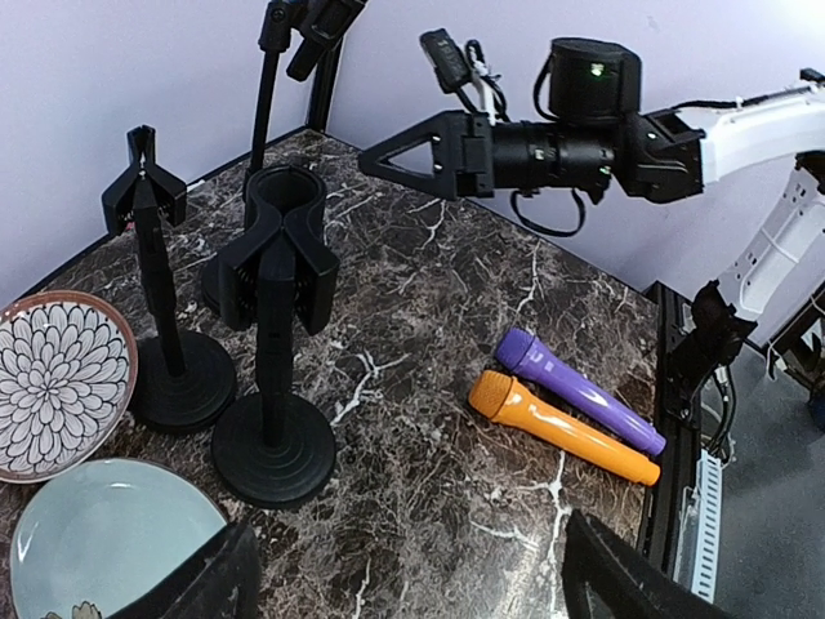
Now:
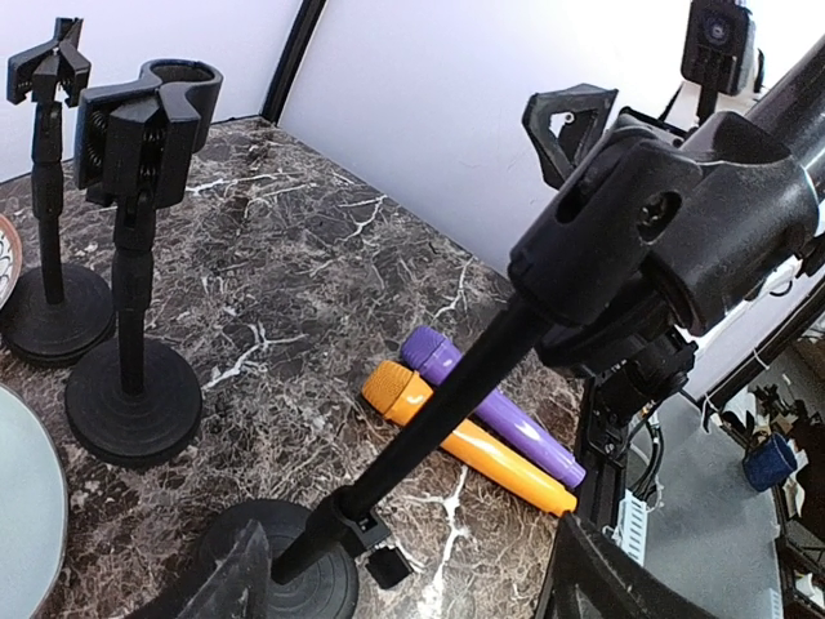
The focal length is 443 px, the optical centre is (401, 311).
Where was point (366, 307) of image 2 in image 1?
[456, 315]
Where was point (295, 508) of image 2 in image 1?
[429, 515]
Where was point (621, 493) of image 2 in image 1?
[698, 453]
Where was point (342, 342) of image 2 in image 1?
[441, 354]
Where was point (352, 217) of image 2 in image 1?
[423, 222]
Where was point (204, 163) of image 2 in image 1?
hidden
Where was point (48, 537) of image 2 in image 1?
hidden
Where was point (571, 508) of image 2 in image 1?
[655, 477]
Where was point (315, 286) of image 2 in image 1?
[406, 304]
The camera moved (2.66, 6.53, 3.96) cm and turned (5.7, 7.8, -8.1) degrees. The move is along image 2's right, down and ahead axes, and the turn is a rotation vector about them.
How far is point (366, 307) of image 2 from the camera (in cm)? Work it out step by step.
Same point in image 1: (456, 315)
Lens distortion: small
Without the rotation = (456, 315) rotated by (-5.7, -7.8, 8.1) degrees = (391, 362)
Parallax in y = 362 − 307 = 55 px
Pixels from centre = 362 − 311 = 51 px
Depth = (focal length × move down − pixels from centre × move ahead) / parallax = (443 × 6.53 − 51 × 3.96) / 55 = (2892.79 − 201.96) / 55 = 2690.83 / 55 = 48.9 cm
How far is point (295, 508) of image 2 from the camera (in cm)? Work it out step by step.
Same point in image 1: (429, 515)
Lens distortion: too large to triangulate
Depth ≈ 28.3 cm
